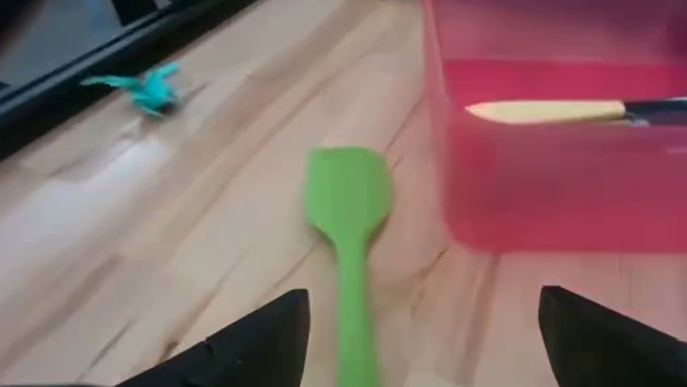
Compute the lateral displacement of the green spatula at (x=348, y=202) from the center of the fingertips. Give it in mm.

Roughly 30 mm to the left for the green spatula at (x=348, y=202).

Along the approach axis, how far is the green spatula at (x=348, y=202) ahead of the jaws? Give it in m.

Approx. 0.094 m.

